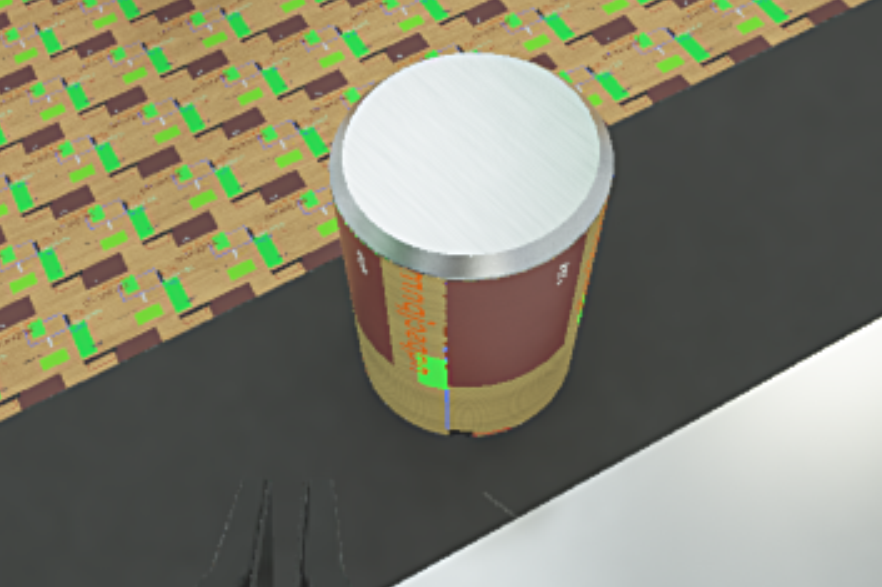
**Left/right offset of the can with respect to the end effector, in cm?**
Something like 4.1 centimetres to the right.

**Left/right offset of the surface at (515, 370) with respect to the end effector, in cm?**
Something like 6.1 centimetres to the right.

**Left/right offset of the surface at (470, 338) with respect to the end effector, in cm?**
Something like 4.5 centimetres to the right.

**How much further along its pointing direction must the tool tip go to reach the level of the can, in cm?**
The can is 7.6 centimetres ahead.

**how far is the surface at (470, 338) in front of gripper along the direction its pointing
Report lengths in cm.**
The surface at (470, 338): 9.1 centimetres.

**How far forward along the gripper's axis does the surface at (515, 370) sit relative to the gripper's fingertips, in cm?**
Approximately 10.9 centimetres.

